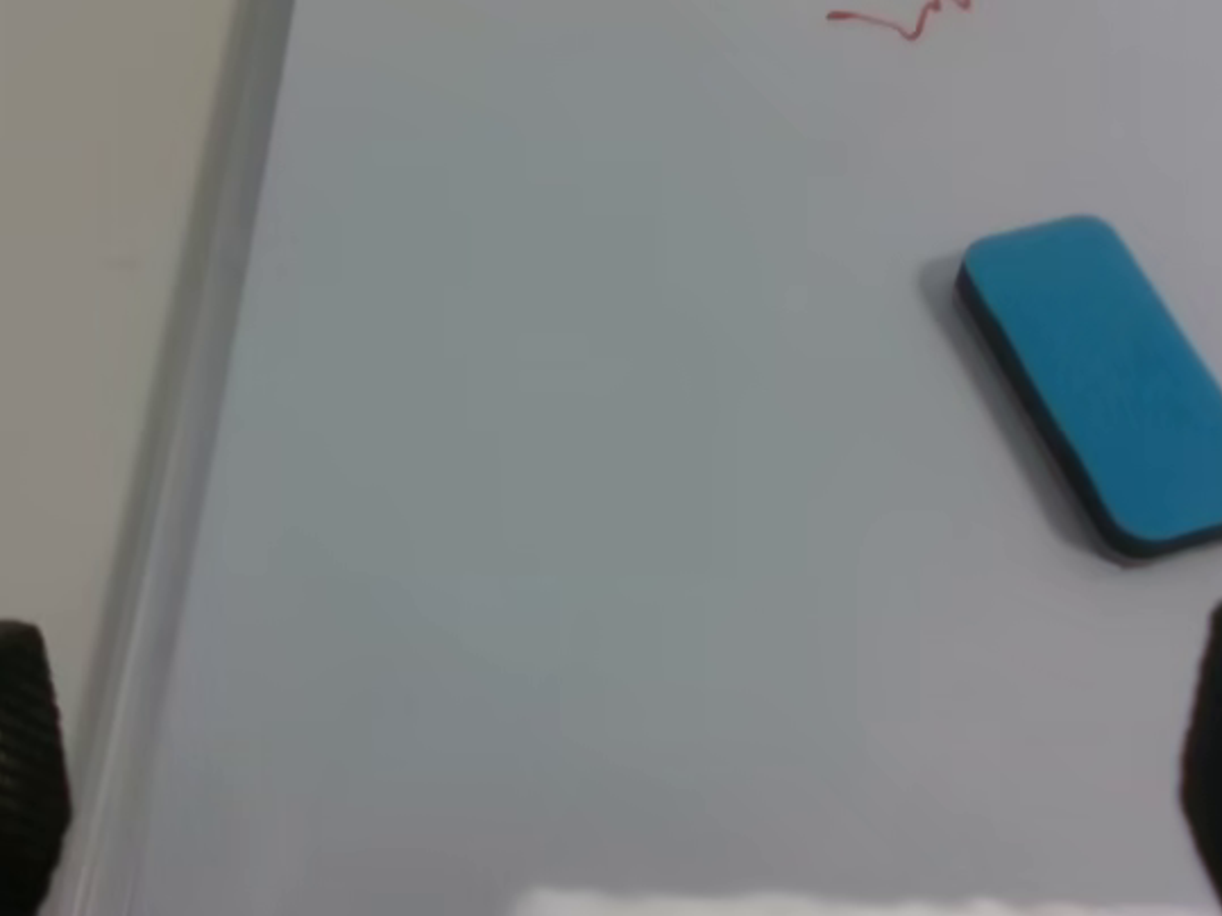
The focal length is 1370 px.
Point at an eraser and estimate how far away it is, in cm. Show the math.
Position in the image: (1107, 377)
Edge pixels: (1037, 428), (1187, 340)
Span in the image = √((1187 - 1037)² + (428 - 340)²) = 174 px
True span ≈ 5.0 cm
Distance = focal length · true span / span in the image = 1370 · 5.0 / 174 = 39.4 cm
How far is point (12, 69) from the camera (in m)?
0.49
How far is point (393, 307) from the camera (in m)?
0.43
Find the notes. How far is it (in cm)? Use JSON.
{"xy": [930, 7], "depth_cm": 50.2}
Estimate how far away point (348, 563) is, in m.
0.38
